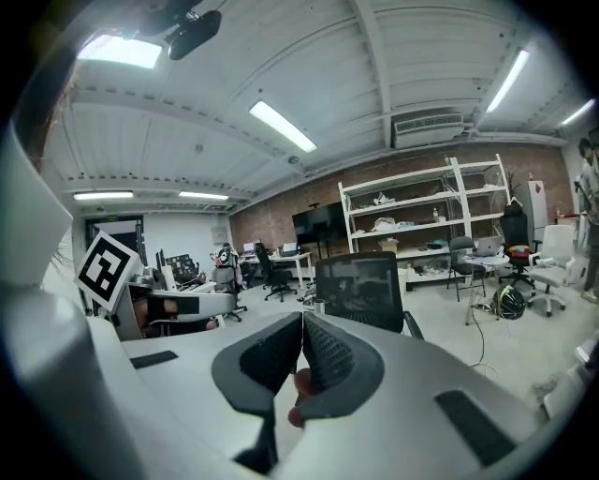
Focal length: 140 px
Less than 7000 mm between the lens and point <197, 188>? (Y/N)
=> Y
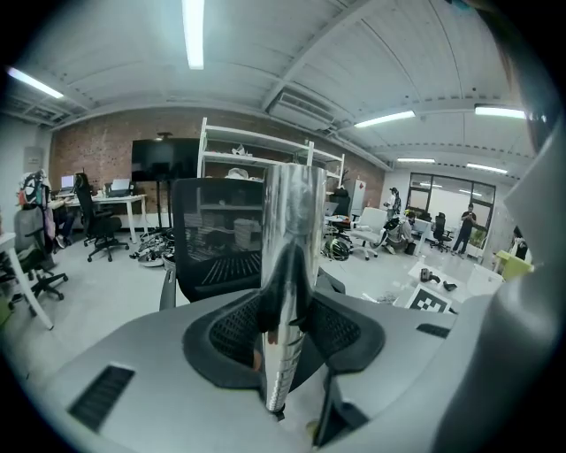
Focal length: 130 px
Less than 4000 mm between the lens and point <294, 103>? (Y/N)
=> Y
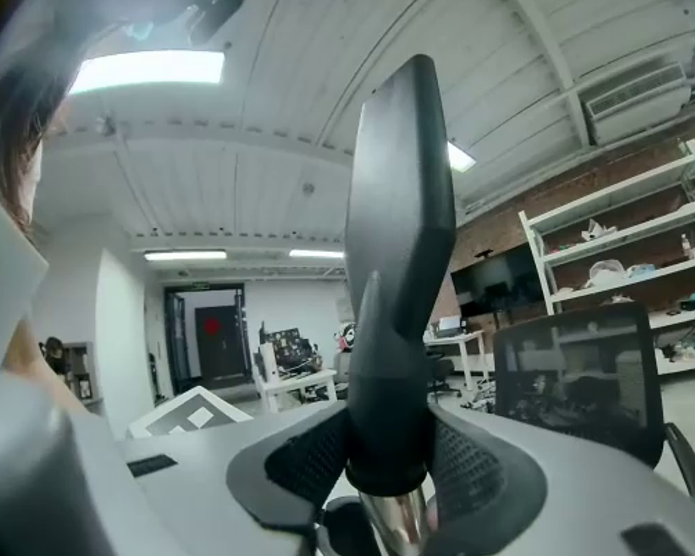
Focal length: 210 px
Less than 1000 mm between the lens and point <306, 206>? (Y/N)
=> N
